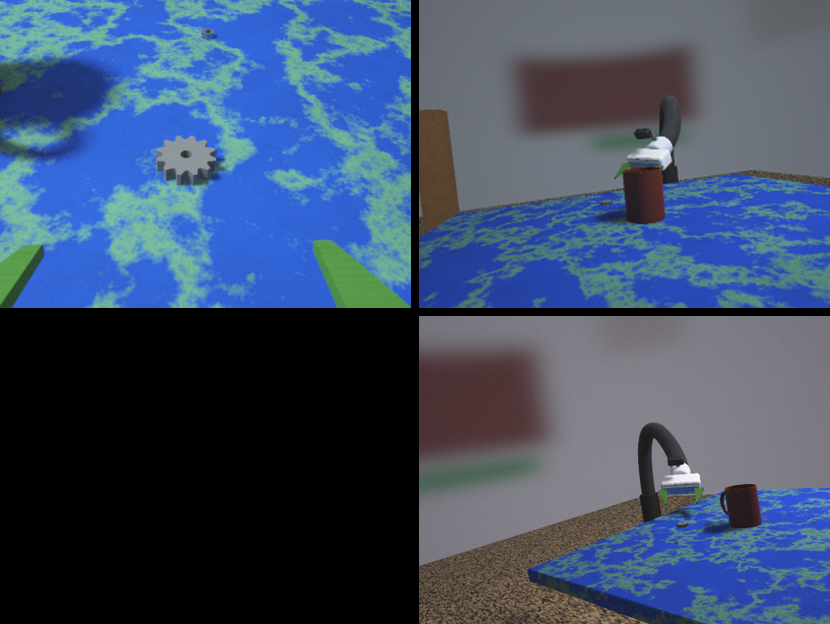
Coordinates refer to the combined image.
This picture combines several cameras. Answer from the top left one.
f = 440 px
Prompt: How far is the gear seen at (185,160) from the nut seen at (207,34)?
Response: Around 0.159 metres.

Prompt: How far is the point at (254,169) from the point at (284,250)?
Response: Around 0.056 metres.

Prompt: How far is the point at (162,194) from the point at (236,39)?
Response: Around 0.188 metres.

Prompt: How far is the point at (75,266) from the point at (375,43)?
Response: Around 0.310 metres.

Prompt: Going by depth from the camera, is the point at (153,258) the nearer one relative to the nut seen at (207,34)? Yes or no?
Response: Yes.

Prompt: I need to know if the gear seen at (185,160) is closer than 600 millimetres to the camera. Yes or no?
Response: Yes.

